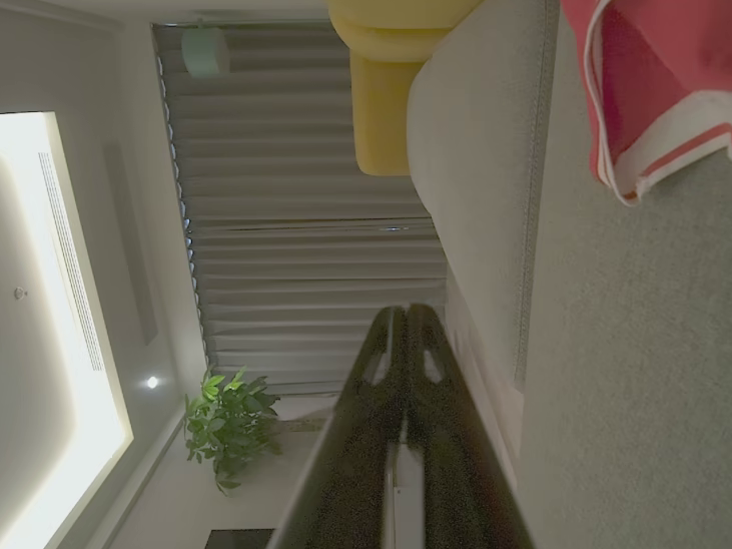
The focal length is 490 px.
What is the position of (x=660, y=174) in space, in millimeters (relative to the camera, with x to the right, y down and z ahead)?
(116, -39, 186)

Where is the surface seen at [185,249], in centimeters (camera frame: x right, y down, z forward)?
(-134.4, -18.2, 381.2)

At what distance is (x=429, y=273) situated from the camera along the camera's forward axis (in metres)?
3.92

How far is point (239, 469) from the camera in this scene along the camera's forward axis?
3.48m

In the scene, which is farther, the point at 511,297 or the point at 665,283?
the point at 511,297

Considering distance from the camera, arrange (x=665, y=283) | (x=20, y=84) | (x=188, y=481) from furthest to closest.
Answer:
(x=188, y=481) → (x=20, y=84) → (x=665, y=283)

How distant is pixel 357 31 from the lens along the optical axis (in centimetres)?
157.2

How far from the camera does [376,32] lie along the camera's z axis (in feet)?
5.14

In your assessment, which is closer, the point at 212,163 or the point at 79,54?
the point at 79,54

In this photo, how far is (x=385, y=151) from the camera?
2.83m

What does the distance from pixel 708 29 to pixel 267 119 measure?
3.68 m

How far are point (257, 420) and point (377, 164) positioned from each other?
6.581 ft

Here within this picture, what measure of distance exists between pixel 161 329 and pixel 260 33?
2.33m

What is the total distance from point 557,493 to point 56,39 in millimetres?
3285

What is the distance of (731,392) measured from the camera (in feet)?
0.53

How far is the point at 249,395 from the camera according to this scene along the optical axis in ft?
11.60

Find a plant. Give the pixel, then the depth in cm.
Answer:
(230, 427), 352.8 cm

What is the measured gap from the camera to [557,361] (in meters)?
0.33
